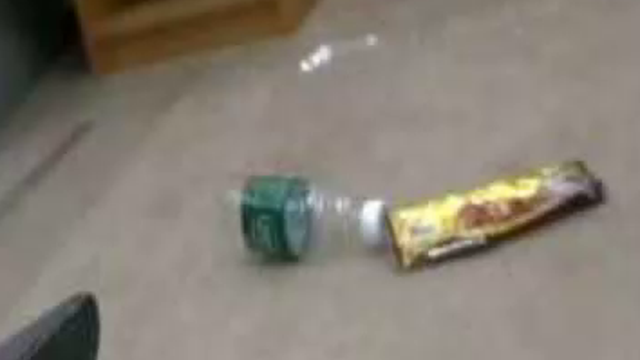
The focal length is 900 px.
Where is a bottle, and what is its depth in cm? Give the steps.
Location: (291, 219)
Edge pixels: (241, 218), (384, 218)
Span in the image = 384 - 241 = 143 px
Physical span ≈ 14.8 cm
Depth = focal length × physical span / span in the image = 900 × 14.8 / 143 = 93.1 cm
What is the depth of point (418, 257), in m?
0.838
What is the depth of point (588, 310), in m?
0.725
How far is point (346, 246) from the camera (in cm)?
90.5
